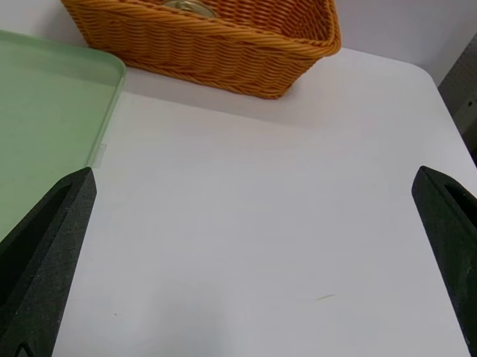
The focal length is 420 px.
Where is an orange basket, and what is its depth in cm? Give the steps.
Position in the image: (243, 50)
Opposite edges: (81, 31), (339, 31)
Apparent size = 339 - 81 = 258 px
Physical size ≈ 25.8 cm
Distance from the camera = focal length × physical size / apparent size = 420 × 25.8 / 258 = 42.0 cm
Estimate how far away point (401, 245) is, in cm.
36.3
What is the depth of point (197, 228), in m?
0.333
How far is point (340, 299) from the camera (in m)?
0.315
